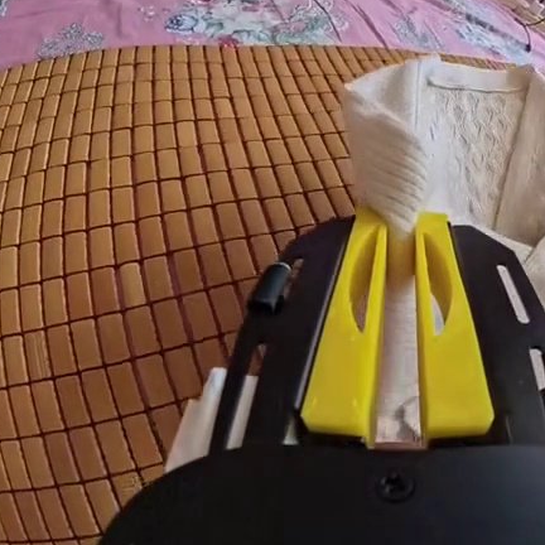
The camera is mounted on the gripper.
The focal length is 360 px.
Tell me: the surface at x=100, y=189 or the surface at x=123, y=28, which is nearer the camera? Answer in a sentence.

Of the two, the surface at x=100, y=189 and the surface at x=123, y=28, the one nearest the camera is the surface at x=100, y=189.

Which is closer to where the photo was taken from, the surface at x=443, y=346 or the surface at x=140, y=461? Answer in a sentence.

Depth-wise, of the surface at x=443, y=346 and the surface at x=140, y=461, the nearer is the surface at x=443, y=346.

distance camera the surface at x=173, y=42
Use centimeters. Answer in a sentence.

Judging by eye, the surface at x=173, y=42 is 46.4 centimetres from the camera.

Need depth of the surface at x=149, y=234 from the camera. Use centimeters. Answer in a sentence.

The scene depth at the surface at x=149, y=234 is 33.5 centimetres.

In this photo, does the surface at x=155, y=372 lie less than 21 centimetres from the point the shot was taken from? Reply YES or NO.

NO

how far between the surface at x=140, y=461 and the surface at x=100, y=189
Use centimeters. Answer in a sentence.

Measured in 3D, the distance from the surface at x=140, y=461 to the surface at x=100, y=189 is 24.4 centimetres.

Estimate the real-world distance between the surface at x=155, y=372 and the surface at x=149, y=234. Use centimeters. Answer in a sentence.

The surface at x=155, y=372 and the surface at x=149, y=234 are 12.3 centimetres apart.

